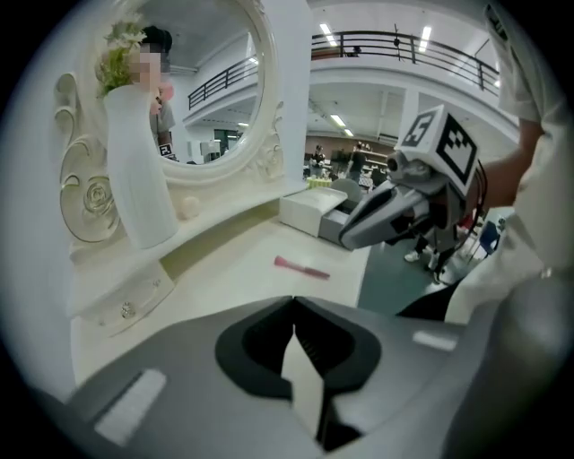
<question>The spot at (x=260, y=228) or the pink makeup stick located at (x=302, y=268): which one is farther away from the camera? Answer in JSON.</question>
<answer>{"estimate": "spot at (x=260, y=228)"}</answer>
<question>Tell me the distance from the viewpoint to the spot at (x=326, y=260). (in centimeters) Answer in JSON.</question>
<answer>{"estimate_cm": 29.1}</answer>
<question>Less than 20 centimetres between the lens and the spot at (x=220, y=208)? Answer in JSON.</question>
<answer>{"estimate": false}</answer>
